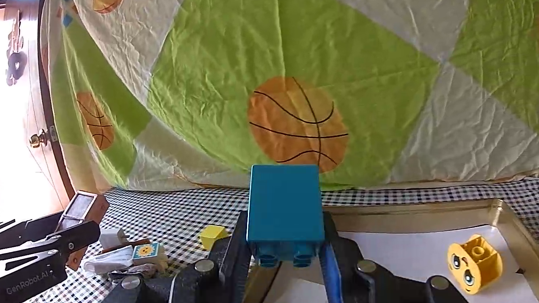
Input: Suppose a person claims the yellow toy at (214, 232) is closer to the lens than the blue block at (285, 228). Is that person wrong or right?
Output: wrong
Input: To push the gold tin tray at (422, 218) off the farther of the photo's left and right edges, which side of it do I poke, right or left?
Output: right
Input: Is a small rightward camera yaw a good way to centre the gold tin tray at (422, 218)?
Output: yes
